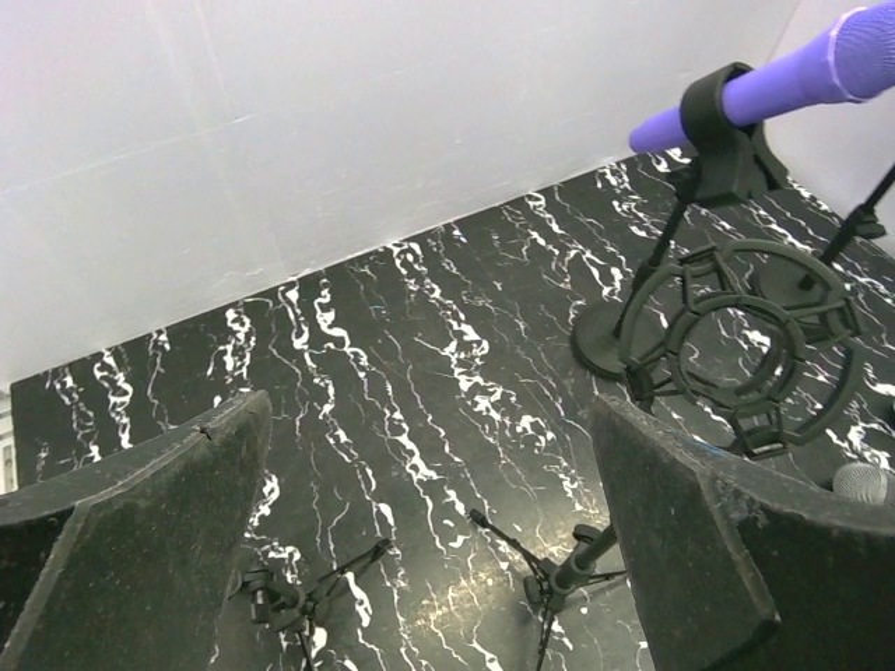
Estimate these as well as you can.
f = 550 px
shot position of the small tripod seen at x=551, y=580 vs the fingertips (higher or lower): Lower
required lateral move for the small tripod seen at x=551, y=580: Right
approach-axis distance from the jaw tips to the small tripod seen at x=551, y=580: 5 cm
